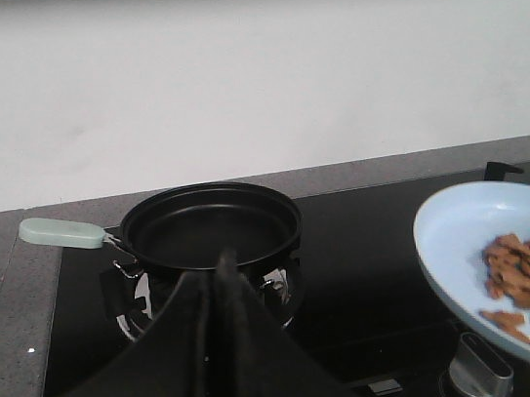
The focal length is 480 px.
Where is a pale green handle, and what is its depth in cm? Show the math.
Location: (43, 231)
Edge pixels: (20, 229), (104, 238)
Span in the image = sqrt((104 - 20)^2 + (238 - 229)^2) = 84 px
Actual span: about 6.3 cm
Distance = focal length * actual span / span in the image = 480 * 6.3 / 84 = 36.0 cm
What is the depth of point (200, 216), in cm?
49.4
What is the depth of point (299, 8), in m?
0.641
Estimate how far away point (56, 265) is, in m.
0.545
